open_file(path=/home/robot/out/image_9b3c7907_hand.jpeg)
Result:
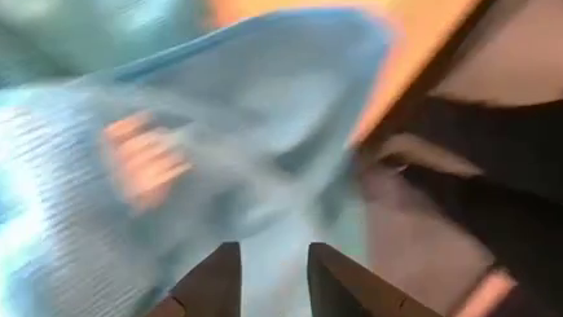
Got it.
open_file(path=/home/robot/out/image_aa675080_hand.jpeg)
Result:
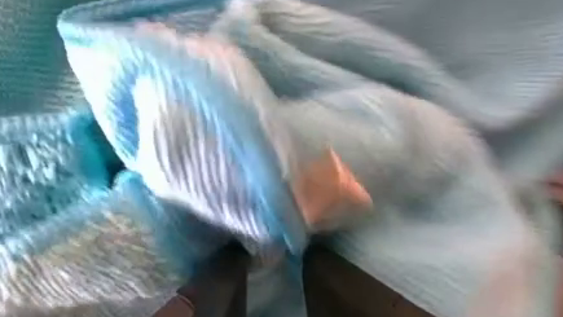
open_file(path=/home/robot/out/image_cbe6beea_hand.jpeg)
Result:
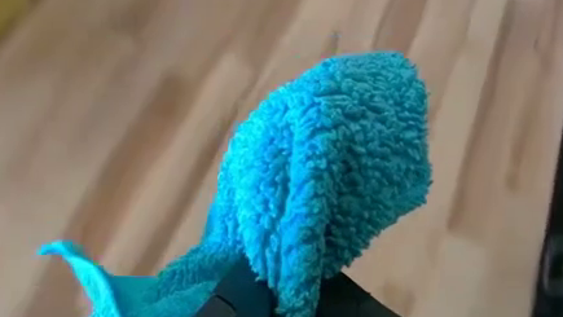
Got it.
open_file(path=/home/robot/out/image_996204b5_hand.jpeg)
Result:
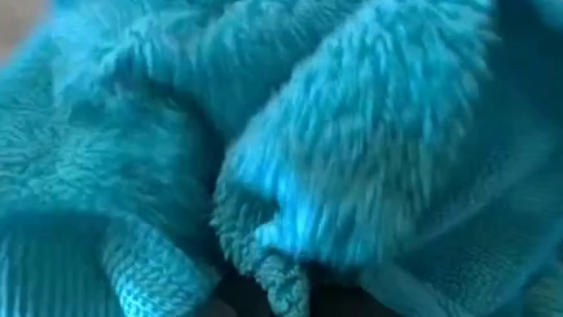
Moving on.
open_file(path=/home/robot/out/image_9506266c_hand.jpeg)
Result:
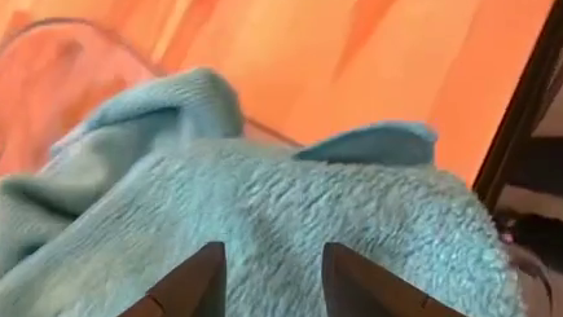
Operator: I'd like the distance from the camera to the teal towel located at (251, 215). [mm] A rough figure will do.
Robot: 148 millimetres.
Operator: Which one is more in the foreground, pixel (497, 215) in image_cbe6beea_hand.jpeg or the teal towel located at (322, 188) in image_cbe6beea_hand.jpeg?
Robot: The teal towel located at (322, 188) in image_cbe6beea_hand.jpeg.
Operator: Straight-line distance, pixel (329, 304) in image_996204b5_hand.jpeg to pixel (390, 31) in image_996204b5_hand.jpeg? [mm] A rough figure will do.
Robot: 54 millimetres.
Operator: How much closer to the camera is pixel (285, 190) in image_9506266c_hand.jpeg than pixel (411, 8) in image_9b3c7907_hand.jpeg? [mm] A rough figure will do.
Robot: 172 millimetres.
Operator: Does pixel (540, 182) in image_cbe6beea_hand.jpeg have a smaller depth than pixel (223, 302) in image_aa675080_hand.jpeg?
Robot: No.
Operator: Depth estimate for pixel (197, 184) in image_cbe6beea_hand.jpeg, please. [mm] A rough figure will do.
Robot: 373 millimetres.
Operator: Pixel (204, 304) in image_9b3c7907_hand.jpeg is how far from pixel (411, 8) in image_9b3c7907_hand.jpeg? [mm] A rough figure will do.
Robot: 307 millimetres.
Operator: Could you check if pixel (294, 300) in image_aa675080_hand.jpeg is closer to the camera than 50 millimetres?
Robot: No.
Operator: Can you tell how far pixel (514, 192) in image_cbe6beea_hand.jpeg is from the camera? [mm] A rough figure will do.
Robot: 439 millimetres.
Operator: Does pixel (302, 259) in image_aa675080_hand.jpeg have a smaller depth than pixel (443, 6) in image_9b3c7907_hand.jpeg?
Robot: Yes.
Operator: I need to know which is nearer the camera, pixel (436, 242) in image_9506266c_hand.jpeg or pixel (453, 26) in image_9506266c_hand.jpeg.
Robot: Pixel (436, 242) in image_9506266c_hand.jpeg.
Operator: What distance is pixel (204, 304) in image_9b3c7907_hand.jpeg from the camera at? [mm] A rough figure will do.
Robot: 68 millimetres.
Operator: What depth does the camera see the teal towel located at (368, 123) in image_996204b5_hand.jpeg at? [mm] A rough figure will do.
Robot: 85 millimetres.
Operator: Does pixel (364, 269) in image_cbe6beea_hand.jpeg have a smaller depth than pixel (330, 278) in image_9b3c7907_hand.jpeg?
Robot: No.
